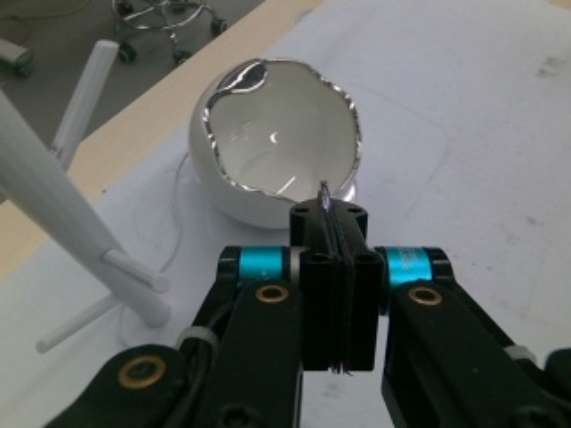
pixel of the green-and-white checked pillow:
not in the image
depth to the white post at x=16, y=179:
12.3 centimeters
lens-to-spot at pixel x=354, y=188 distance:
36.7 centimeters
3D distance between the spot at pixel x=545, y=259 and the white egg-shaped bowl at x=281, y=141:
26.3 centimeters
